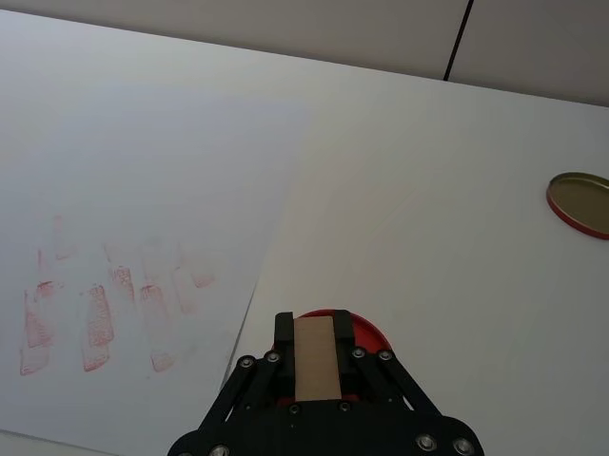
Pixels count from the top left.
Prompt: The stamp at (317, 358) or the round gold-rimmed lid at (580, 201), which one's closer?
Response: It's the stamp.

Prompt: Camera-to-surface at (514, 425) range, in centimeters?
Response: 18.8cm.

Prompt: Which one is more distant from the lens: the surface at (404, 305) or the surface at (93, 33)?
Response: Farther: the surface at (93, 33)

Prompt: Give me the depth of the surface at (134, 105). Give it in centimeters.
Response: Maybe 34.8cm.

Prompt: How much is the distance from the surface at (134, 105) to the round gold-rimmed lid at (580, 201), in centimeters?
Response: I'd say 39.1cm.

